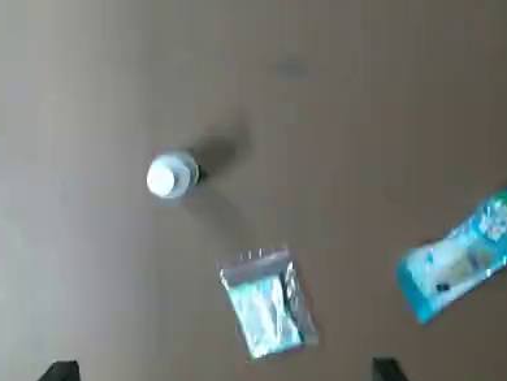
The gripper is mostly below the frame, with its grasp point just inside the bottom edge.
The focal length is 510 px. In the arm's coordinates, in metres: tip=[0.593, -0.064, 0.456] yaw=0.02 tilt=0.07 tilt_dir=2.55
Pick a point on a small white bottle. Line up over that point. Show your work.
Small white bottle: at (170, 174)
Where the gripper would land: (274, 205)
Error right in the picture ≈ -0.101 m
Error up in the picture ≈ 0.042 m
Picture right, in the arm's axes = (cos(yaw), sin(yaw)) = (cos(0.02), sin(0.02)) = (1.000, 0.020)
Picture up, in the arm's axes = (-sin(yaw), cos(yaw)) = (-0.020, 1.000)
Move = error right * picture right + error up * picture up = -0.101 * (1.000, 0.020) + 0.042 * (-0.020, 1.000) = (-0.102, 0.040) m
New position = tip + move = (0.593, -0.064) + (-0.102, 0.040) = (0.491, -0.024) m
Distance to move = sqrt((-0.102)^2 + 0.040^2) = 0.110 m
Lined up before the move (within 0.02 m)? 0.110 >= 0.02, so no
